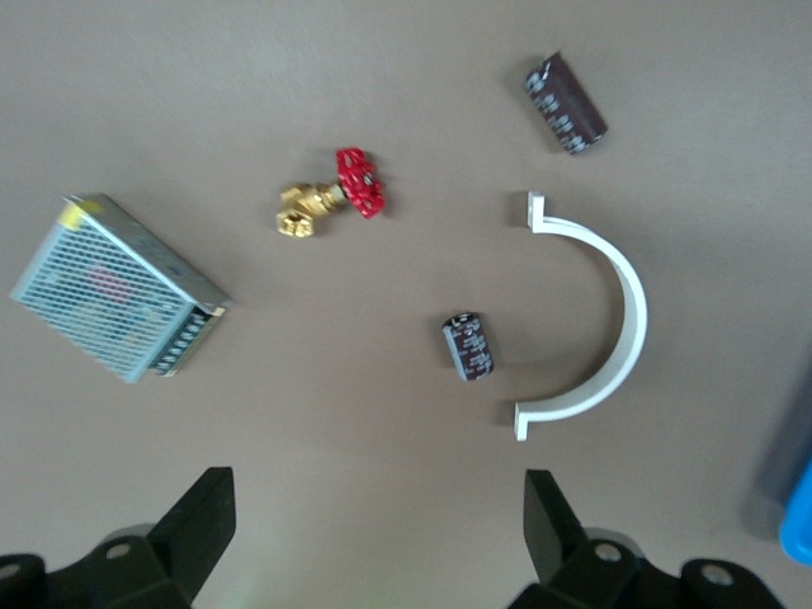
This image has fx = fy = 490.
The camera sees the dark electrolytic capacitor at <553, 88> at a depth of 13 in.
